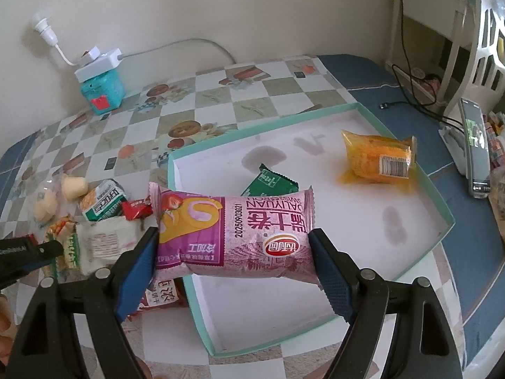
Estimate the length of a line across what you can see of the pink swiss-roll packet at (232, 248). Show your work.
Physical size ~ 4.1 cm
Endpoints: (232, 277), (234, 196)
Size in the image = sqrt((234 - 232)**2 + (277 - 196)**2) = 81 px
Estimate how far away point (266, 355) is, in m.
0.138
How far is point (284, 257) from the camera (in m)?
0.094
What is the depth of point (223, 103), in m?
0.368
